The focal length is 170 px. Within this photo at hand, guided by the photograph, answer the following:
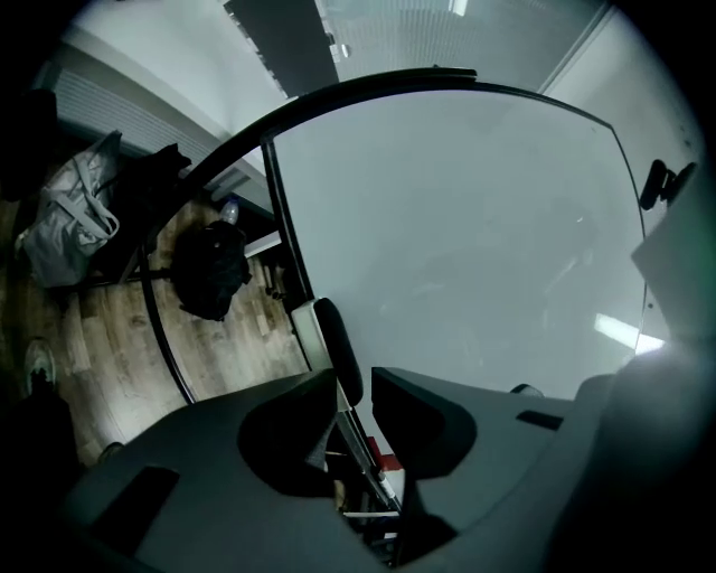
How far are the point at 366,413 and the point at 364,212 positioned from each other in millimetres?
236

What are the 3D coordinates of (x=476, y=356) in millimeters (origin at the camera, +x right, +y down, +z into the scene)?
(136, 80, 161)

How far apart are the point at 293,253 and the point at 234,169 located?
41.92 inches

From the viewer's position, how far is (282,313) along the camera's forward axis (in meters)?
1.295

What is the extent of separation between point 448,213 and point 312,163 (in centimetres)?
15.6

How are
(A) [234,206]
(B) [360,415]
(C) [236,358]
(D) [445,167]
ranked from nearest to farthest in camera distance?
(D) [445,167]
(B) [360,415]
(A) [234,206]
(C) [236,358]

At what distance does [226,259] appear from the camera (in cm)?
54.8

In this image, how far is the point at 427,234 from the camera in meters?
0.156

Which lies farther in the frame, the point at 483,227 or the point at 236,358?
the point at 236,358

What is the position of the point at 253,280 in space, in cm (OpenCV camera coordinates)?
(-70.2, -4.1, 105.6)

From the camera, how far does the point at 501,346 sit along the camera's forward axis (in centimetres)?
15.5

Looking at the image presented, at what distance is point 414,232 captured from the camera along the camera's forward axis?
0.157 meters

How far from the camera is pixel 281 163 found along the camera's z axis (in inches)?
6.52

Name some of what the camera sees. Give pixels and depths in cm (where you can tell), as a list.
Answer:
- grey bag (67, 218)
- black backpack (214, 270): 50.6 cm
- eraser (337, 346)

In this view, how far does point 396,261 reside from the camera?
0.162 m

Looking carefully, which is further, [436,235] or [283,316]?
[283,316]

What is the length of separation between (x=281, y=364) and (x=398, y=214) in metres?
1.282

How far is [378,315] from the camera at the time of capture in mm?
169
